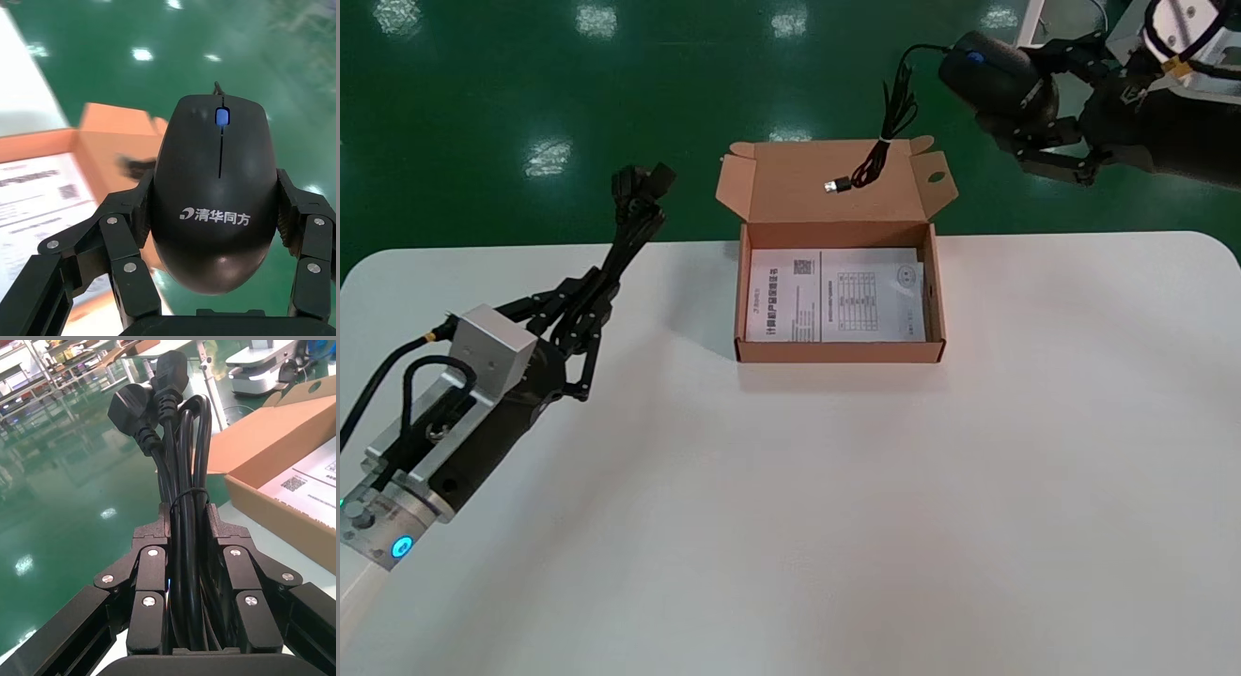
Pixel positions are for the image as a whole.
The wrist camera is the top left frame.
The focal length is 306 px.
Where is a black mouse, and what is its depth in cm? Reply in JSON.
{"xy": [214, 189], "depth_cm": 12.4}
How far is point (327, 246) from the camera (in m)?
0.099
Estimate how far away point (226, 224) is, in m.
0.122
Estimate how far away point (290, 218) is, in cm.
12.5
